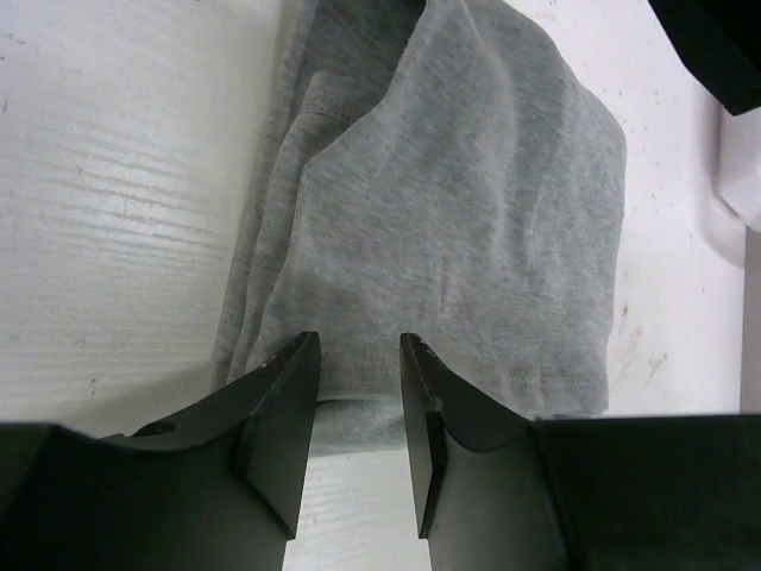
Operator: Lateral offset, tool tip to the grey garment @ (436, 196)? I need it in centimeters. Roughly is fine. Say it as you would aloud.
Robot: right by three centimetres
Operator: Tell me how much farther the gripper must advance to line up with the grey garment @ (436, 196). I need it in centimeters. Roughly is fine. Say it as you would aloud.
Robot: six centimetres
